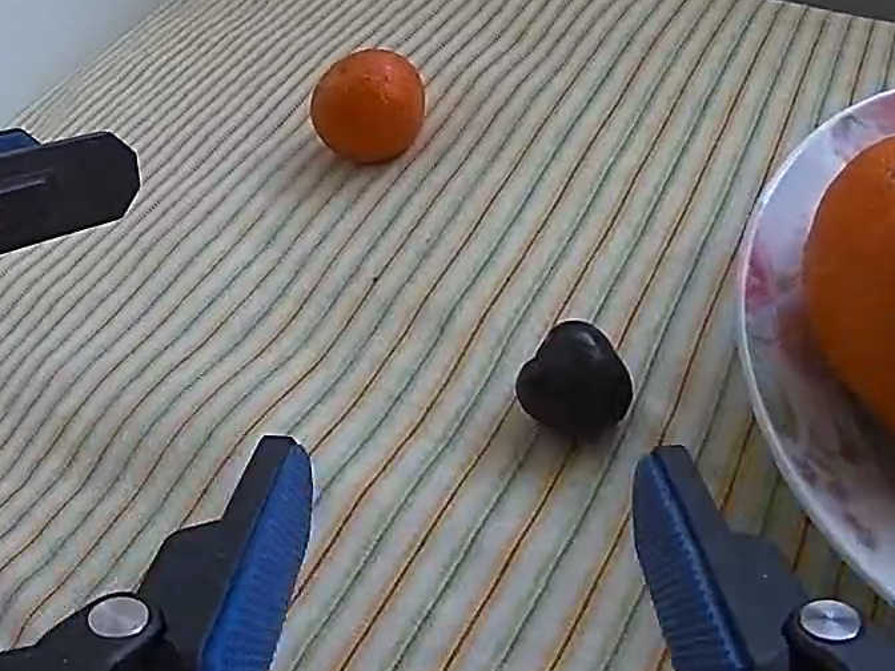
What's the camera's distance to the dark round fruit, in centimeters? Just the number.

17.5

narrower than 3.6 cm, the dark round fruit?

Yes.

